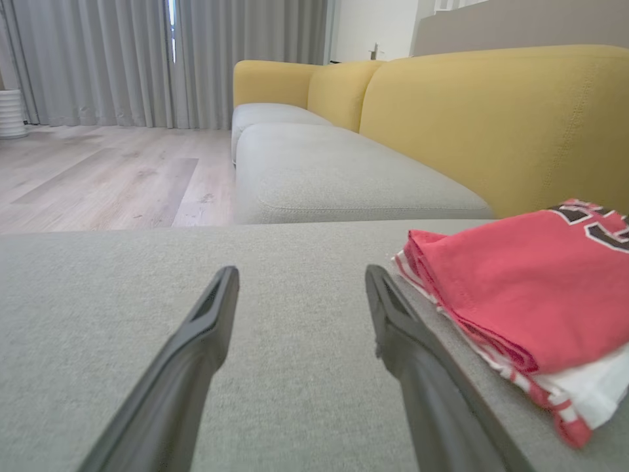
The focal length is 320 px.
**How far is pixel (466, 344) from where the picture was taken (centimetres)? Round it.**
24 centimetres.

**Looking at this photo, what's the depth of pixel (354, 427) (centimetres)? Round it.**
17 centimetres.

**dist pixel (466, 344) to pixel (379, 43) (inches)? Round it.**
90 inches.

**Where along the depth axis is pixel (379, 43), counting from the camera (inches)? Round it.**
83 inches.

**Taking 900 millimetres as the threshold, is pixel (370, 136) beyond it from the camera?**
Yes.

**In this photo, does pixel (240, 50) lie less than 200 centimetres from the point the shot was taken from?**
No.

